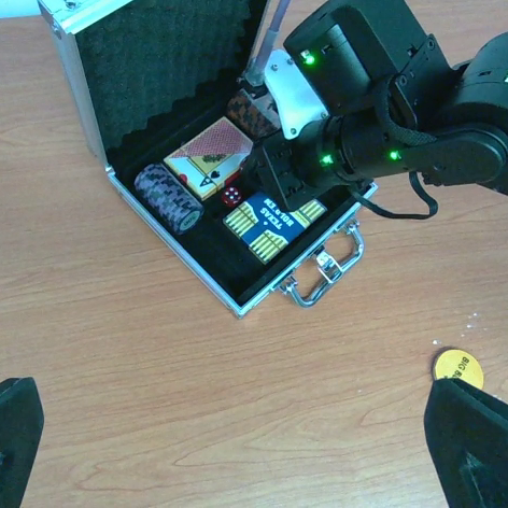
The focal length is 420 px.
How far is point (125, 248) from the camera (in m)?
0.448
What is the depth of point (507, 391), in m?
0.406
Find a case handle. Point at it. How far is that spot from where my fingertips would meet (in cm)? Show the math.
Where the fingertips would meet: pixel (233, 403), depth ~ 9.5 cm
Case handle: pixel (332, 270), depth ~ 43.6 cm
Forward = object depth - fingertip depth = 43.6 - 9.5 = 34.1 cm
Right of the fingertips ~ 10.4 cm
Down from the fingertips ~ -1.5 cm
Straight-line distance = sqrt(forward**2 + right**2 + down**2) = sqrt(34.1**2 + 10.4**2 + (-1.5)**2) = 35.7 cm
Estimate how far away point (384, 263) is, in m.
0.453
